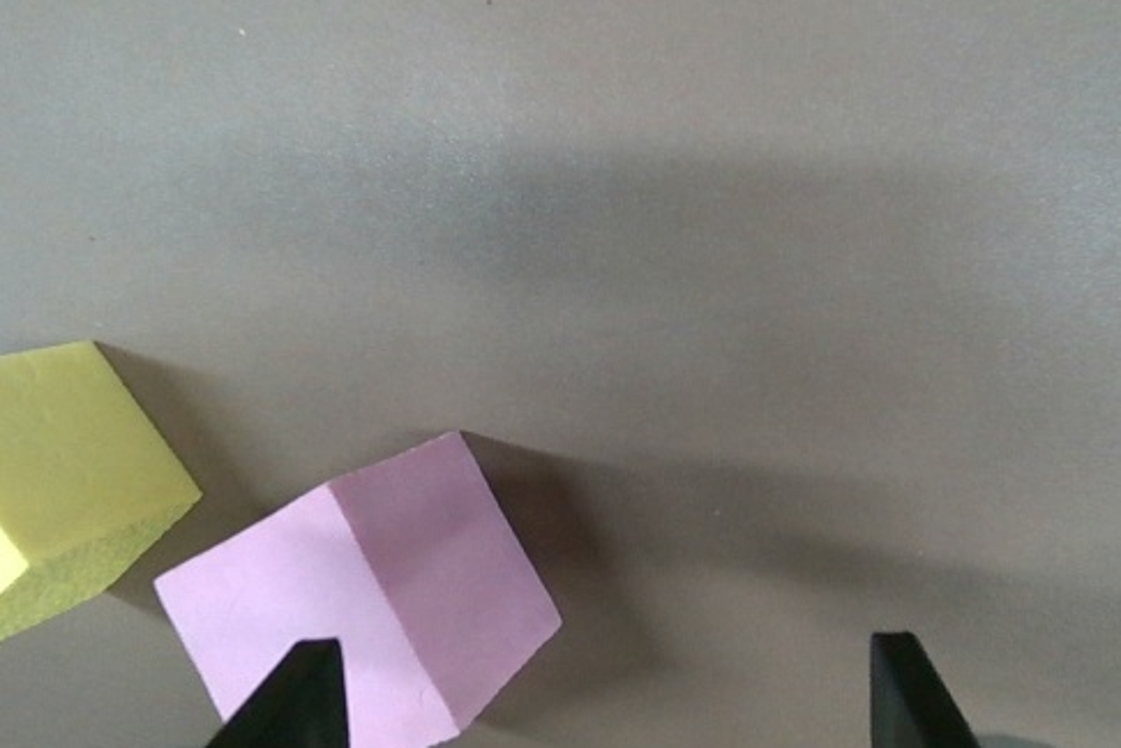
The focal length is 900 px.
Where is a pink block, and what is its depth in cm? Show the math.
Location: (400, 562)
Opposite edges: (299, 500), (434, 745)
Span in pixels = √((434 − 299)² + (745 − 500)²) = 280 px
Actual span ≈ 6.2 cm
Distance from the camera = focal length × actual span ÷ span in pixels = 900 × 6.2 ÷ 280 = 19.9 cm
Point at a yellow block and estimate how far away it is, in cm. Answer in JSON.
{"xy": [56, 481], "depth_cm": 24.4}
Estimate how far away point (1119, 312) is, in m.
0.204
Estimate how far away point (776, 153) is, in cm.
22.1
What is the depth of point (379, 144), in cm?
24.9
